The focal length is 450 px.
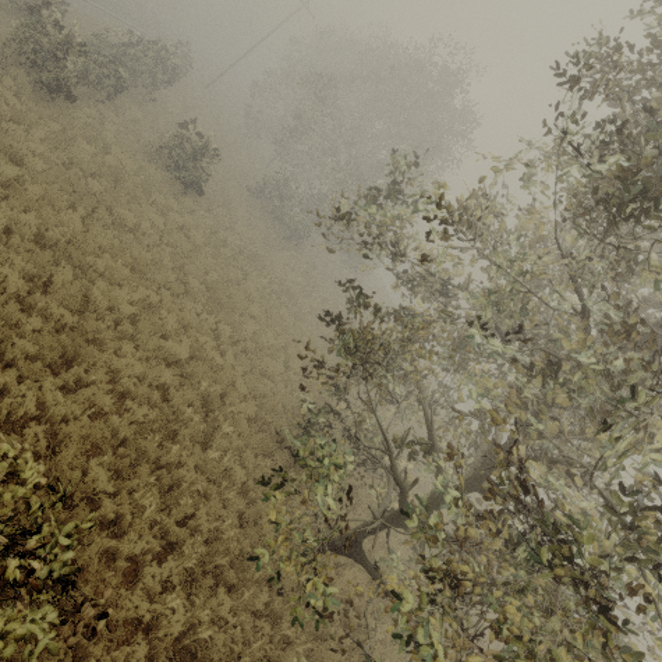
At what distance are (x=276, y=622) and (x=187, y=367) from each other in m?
6.16

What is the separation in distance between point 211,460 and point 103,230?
734 cm

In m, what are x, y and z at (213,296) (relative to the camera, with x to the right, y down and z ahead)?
(-4.24, -1.28, 15.60)

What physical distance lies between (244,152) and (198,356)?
90.5ft

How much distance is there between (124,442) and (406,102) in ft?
82.7

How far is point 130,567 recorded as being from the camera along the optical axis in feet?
25.1

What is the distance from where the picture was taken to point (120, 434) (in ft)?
28.4

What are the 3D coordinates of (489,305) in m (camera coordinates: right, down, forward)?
(2.30, -0.40, 6.80)

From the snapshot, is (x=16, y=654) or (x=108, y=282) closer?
(x=16, y=654)

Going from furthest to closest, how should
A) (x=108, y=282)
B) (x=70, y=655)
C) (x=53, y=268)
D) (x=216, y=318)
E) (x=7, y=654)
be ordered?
1. (x=216, y=318)
2. (x=108, y=282)
3. (x=53, y=268)
4. (x=70, y=655)
5. (x=7, y=654)

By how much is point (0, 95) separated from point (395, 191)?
40.9ft

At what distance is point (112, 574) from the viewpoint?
24.0ft

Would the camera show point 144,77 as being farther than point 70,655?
Yes

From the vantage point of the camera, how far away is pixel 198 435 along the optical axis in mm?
10497

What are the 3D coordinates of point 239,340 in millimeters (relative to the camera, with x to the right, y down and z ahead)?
(-3317, 307, 15623)

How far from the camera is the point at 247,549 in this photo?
9.71 m

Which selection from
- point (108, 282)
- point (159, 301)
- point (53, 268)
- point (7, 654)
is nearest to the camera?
point (7, 654)

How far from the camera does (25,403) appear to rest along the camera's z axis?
7160 mm

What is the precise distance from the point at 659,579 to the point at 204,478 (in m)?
7.94

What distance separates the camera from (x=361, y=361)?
8.52m

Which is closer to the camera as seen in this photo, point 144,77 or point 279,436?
point 279,436
